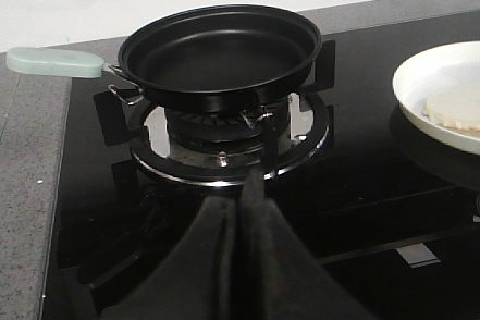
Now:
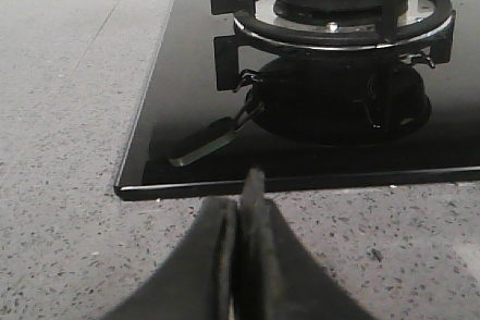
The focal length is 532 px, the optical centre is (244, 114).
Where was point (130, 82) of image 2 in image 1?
[30, 248]
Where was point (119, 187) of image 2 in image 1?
out of view
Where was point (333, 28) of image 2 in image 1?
[223, 159]
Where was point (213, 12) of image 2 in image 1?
[108, 144]
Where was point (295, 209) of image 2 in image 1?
out of view
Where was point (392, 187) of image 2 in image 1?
out of view
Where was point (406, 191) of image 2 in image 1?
out of view
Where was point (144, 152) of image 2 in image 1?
out of view
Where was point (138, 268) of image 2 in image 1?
out of view
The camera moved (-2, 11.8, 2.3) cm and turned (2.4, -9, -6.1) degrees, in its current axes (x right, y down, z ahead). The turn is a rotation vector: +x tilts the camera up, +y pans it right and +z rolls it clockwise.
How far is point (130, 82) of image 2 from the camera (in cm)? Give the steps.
Same point in image 1: (30, 248)
Lens distortion: small
Without the rotation = (30, 248) rotated by (-2.4, 9, 6.1) degrees = (107, 246)
Shift in y = 246 - 82 = 164 px
Pixels from centre = 246 - 114 = 132 px
Depth = (focal length × move down - pixels from centre × move ahead) / shift = (532 × 11.8 - 132 × 2.3) / 164 = (6277.6 - 303.6) / 164 = 5974 / 164 = 36.4 cm
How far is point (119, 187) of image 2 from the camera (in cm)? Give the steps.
Same point in image 1: out of view, so can't triangulate
Estimated depth ≈ 25.0 cm
